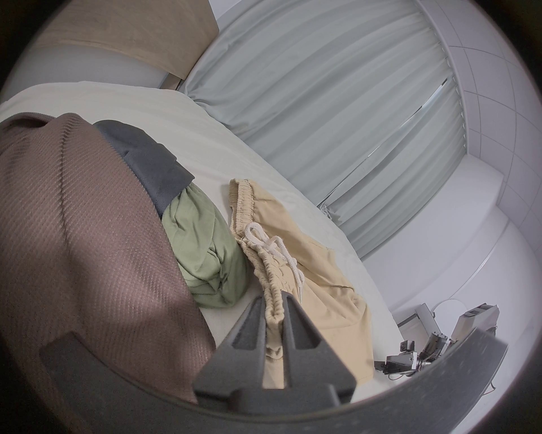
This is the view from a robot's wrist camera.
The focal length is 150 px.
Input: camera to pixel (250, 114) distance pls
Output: 82.0 centimetres
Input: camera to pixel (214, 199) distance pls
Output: 24.3 centimetres
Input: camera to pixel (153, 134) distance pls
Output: 21.4 centimetres
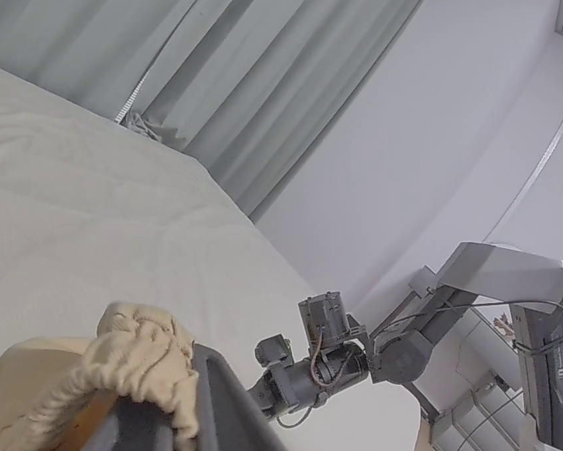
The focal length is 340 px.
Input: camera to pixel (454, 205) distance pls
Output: 257.5 centimetres
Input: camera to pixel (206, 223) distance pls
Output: 105.7 centimetres
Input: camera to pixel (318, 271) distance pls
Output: 233.4 centimetres
